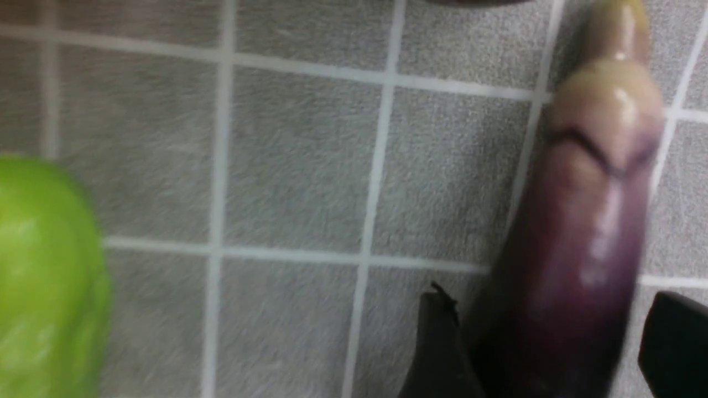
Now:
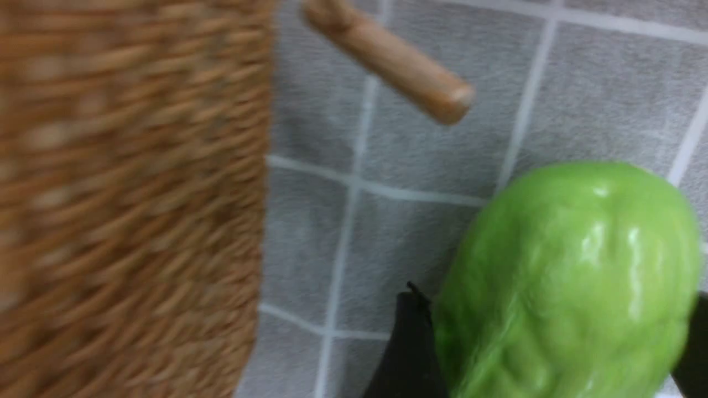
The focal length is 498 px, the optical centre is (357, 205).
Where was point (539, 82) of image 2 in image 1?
[59, 104]
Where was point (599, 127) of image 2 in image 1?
[132, 145]
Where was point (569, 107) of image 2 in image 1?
[98, 128]
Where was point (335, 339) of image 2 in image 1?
out of view
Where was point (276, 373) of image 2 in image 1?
out of view
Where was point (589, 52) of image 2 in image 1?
[99, 72]
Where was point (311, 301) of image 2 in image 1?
out of view
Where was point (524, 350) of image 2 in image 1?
out of view
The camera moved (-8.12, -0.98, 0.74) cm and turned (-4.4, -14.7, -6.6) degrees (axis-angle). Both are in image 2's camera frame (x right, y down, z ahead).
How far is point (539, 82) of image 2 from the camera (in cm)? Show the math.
In image 1: (59, 104)
Lens distortion: small
Without the rotation = (59, 104) rotated by (4.4, 14.7, 6.6) degrees = (222, 52)
Disparity in x = 222 - 539 = -317 px
Pixels from centre = 222 - 357 = -135 px
Depth = (focal length * move right - pixels from centre * move ahead) / disparity = (498 * (-8.12) - (-135) * 0.74) / (-317) = (-4043.76 - (-99.9)) / (-317) = -3943.86 / (-317) = 12.4 cm
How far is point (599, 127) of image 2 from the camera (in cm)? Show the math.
In image 1: (132, 145)
Lens distortion: small
Without the rotation = (132, 145) rotated by (4.4, 14.7, 6.6) degrees = (280, 95)
Disparity in x = 280 - 599 = -319 px
Pixels from centre = 280 - 357 = -77 px
Depth = (focal length * move right - pixels from centre * move ahead) / disparity = (498 * (-8.12) - (-77) * 0.74) / (-319) = (-4043.76 - (-56.98)) / (-319) = -3986.78 / (-319) = 12.5 cm
